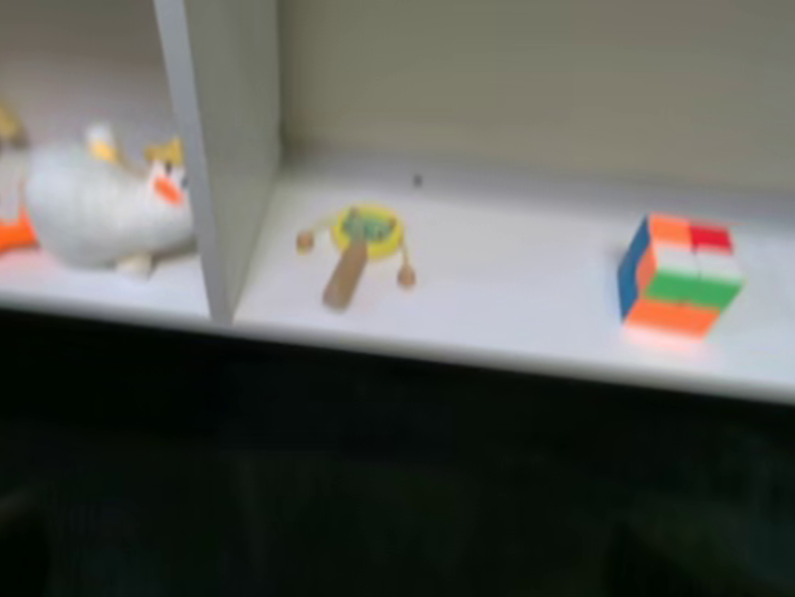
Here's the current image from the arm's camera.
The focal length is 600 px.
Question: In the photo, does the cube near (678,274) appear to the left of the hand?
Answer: nope

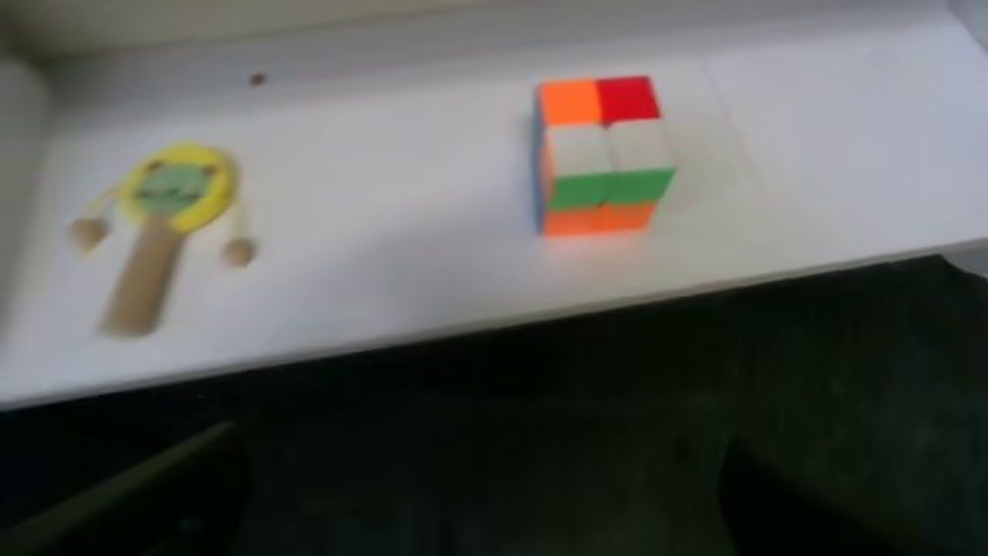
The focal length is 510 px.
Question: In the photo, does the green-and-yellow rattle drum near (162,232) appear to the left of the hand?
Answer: yep

